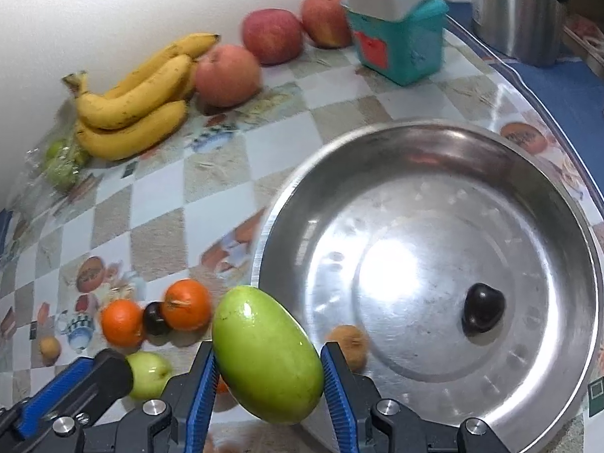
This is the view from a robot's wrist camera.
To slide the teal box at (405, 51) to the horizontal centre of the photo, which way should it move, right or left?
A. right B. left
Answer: B.
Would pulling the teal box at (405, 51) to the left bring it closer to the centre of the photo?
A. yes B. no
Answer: A.
